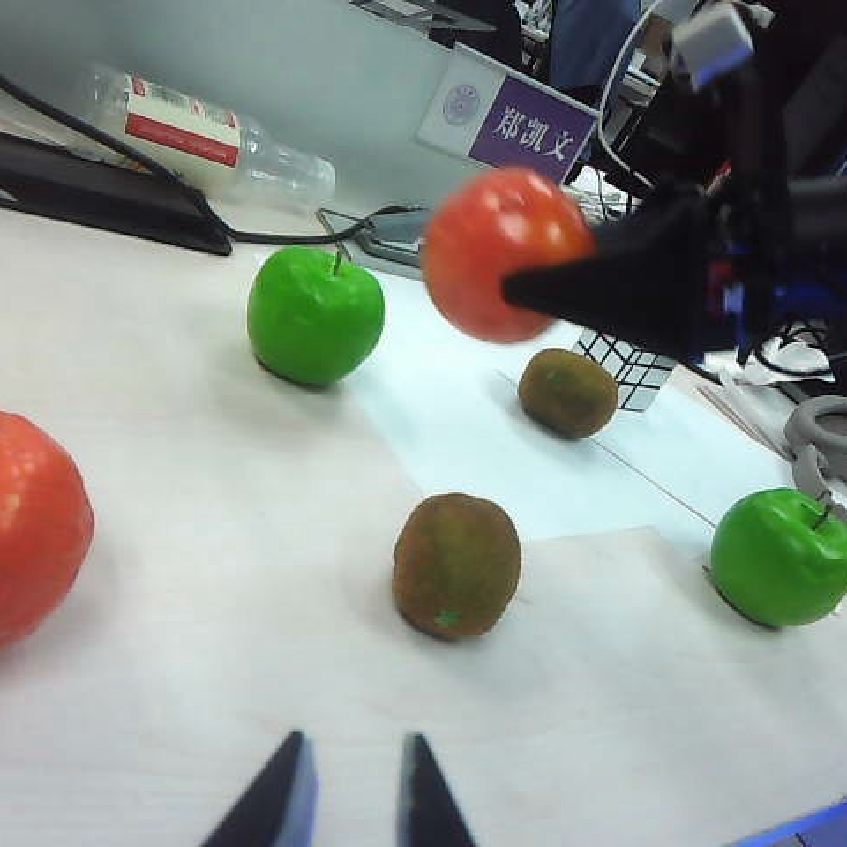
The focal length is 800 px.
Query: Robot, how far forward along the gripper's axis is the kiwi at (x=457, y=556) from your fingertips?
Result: 20.8 centimetres
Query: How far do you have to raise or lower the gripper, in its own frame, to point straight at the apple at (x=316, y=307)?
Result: down: 7.8 centimetres
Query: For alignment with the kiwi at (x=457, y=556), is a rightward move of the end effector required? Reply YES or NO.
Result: YES
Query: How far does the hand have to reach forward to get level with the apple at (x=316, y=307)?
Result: 35.2 centimetres
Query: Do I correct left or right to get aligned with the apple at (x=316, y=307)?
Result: left
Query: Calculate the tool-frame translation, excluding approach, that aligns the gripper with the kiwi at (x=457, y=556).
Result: right: 1.7 centimetres, then down: 13.6 centimetres
